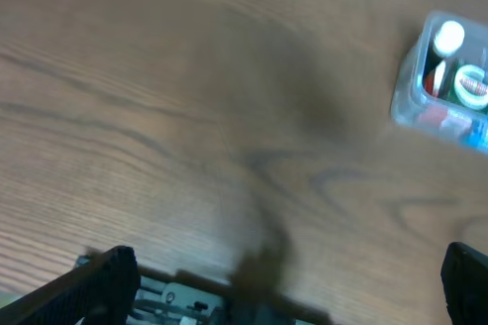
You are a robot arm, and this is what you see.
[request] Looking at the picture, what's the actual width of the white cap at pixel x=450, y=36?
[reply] 32 mm
